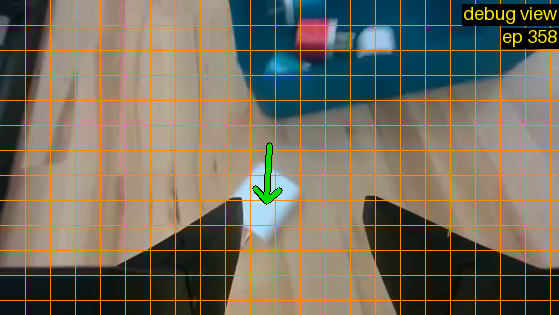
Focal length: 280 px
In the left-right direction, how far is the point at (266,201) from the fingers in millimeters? left: 22
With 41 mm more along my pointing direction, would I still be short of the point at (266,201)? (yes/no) Yes
